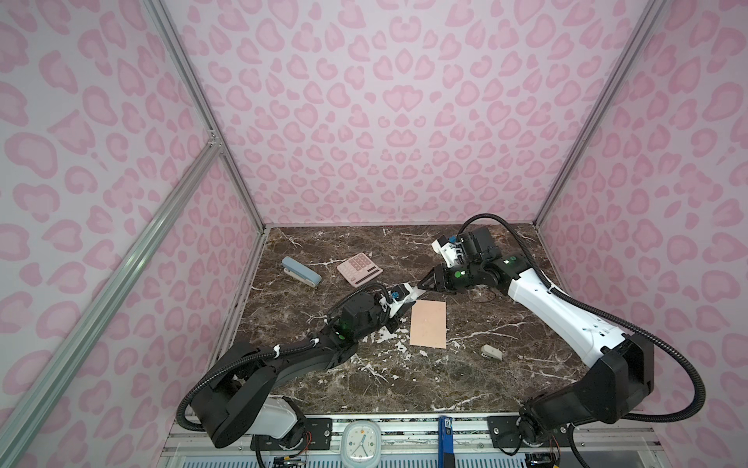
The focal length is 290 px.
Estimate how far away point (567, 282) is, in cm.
109.4
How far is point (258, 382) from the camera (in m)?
0.432
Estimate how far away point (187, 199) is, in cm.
78.6
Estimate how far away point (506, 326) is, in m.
0.940
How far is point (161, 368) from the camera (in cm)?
73.8
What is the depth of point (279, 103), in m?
0.898
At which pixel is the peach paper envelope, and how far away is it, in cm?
(427, 328), 93.8 cm
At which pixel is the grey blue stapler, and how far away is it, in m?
(297, 270), 1.028 m
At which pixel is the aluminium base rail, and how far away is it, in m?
(407, 440), 0.742 m
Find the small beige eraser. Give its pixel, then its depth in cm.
(487, 350), 84.9 cm
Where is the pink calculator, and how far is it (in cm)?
(359, 268), 106.6 cm
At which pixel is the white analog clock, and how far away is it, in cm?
(360, 443), 70.8 cm
